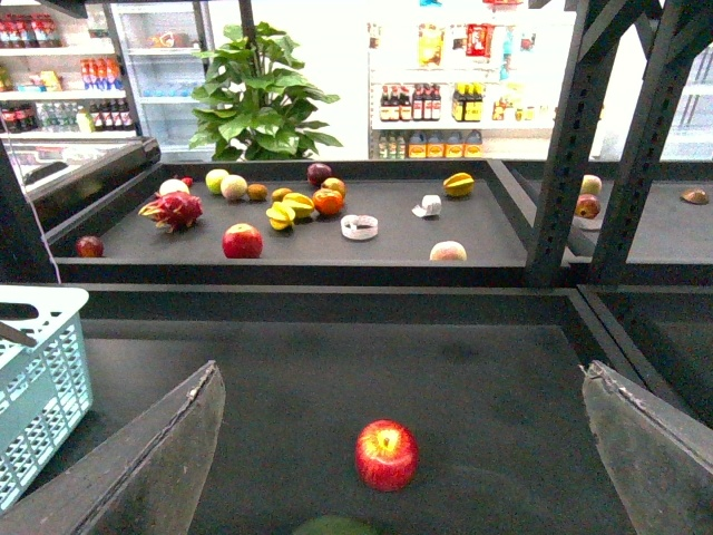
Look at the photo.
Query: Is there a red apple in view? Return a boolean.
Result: true
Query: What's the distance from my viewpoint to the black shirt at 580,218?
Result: black shirt not visible
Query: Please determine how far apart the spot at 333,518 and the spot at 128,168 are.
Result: about 130.1 centimeters
